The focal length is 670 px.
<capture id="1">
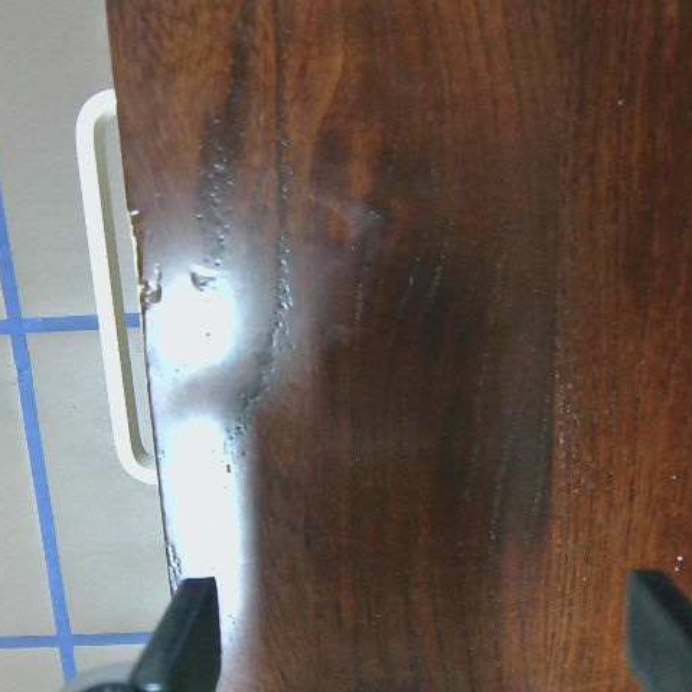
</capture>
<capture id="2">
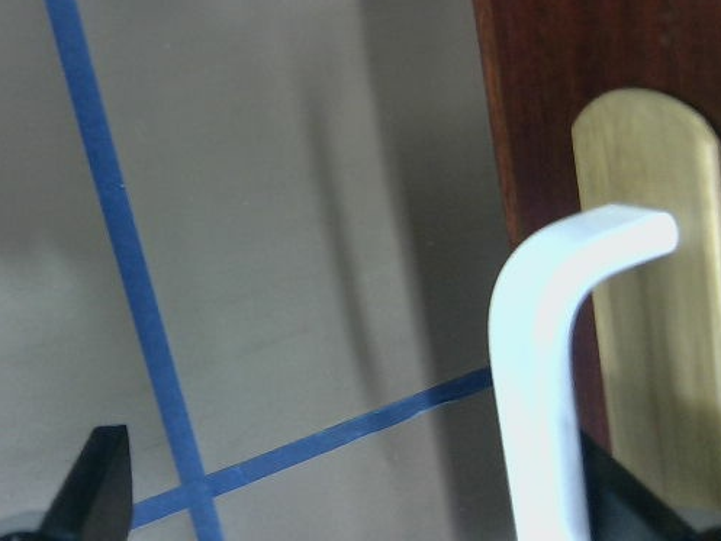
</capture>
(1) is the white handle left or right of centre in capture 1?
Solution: left
